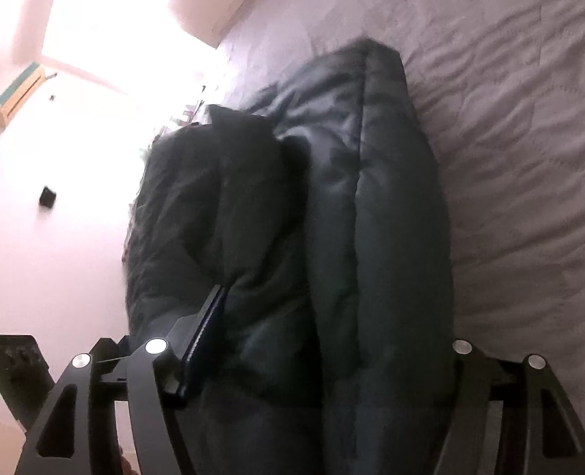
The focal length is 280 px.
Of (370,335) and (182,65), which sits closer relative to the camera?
(370,335)

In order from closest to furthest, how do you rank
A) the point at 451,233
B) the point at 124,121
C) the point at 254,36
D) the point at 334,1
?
the point at 451,233, the point at 334,1, the point at 254,36, the point at 124,121

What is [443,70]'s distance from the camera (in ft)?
0.53

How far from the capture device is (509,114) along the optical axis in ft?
0.39

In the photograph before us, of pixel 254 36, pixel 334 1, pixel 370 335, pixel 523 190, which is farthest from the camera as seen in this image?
pixel 254 36

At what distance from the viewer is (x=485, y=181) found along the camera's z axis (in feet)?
0.42

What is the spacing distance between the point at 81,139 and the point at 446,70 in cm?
268.6

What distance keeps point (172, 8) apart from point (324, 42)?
70.59 inches

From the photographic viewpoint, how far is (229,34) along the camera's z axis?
1.23m

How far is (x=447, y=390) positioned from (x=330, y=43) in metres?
0.39

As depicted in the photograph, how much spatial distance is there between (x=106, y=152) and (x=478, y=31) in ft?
8.60

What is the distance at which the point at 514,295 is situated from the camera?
0.10m

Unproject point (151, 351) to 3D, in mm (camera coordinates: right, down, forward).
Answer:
(-46, 37, 77)

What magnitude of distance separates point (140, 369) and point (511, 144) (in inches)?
7.80

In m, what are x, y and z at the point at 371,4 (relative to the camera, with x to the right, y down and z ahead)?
(0.098, -0.302, 0.259)

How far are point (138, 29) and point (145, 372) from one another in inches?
116.99

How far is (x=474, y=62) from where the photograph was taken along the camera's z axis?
14.0cm

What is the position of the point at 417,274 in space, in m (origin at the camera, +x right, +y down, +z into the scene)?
(0.042, 0.013, 0.087)

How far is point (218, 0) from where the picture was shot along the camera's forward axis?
128.0 centimetres

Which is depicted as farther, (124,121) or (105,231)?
(124,121)

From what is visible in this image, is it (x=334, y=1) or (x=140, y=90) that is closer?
(x=334, y=1)

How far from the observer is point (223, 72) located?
822mm

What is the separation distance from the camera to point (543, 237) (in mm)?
96
